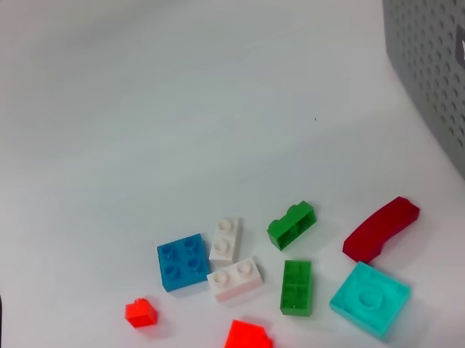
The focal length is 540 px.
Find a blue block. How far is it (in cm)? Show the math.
Location: (370, 299)
Endpoints: (355, 323), (385, 274)
Apparent span = √((385 − 355)² + (323 − 274)²) = 57 px
Actual span ≈ 3.3 cm
Depth = focal length × actual span ÷ apparent span = 540 × 3.3 ÷ 57 = 31.3 cm
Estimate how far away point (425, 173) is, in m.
0.344
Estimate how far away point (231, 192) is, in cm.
38.6
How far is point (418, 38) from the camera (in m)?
0.319
